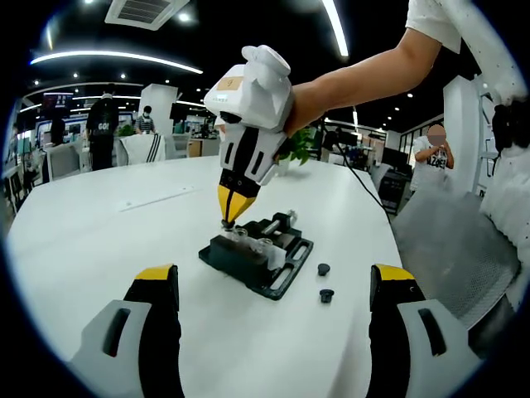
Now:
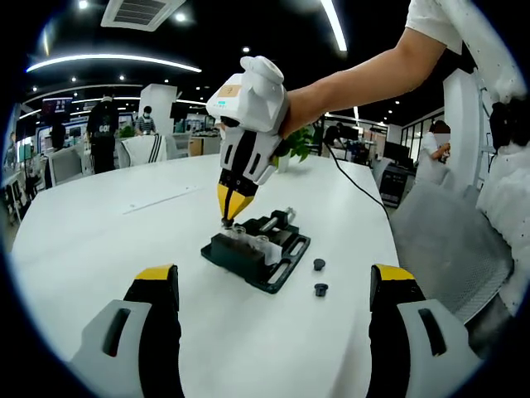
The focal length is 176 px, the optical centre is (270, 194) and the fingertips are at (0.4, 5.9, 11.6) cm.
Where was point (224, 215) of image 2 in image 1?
[224, 217]
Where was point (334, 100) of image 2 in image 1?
[339, 96]
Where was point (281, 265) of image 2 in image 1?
[284, 270]
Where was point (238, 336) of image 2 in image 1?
[239, 344]
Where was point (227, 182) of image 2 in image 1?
[228, 183]
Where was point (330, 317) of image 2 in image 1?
[333, 323]
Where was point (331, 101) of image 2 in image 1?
[336, 97]
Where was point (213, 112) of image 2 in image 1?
[212, 107]
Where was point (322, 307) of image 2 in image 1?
[327, 313]
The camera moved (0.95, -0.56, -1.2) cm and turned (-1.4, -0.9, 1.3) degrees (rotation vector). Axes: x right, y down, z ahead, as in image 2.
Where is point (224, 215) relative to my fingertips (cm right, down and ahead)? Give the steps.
Match in image 1: (224, 217)
Lens distortion: small
Corrected for the turn = (224, 217) rotated by (1.4, 0.9, -1.3) degrees = (228, 214)
Shift in x = 228 - 224 = 4 px, too small to triangulate
Depth ~ 24.6 cm
Right of the camera ~ -6.7 cm
Down from the camera ~ 3.1 cm
From the fingertips = (right, down, depth) - fingertips = (-6.7, 3.1, 24.6) - (0.4, 5.9, 11.6) = (-7.1, -2.8, 13.0) cm
Is that point where the fingertips would close? no
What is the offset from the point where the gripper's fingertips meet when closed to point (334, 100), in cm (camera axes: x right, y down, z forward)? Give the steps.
Match in image 1: (339, 96)
Lens distortion: too large to triangulate
Depth ~ 20.4 cm
Right of the camera ~ 8.7 cm
Down from the camera ~ -12.8 cm
From the fingertips = (right, down, depth) - fingertips = (8.7, -12.8, 20.4) - (0.4, 5.9, 11.6) = (8.3, -18.7, 8.8) cm
Is that point where the fingertips would close? no
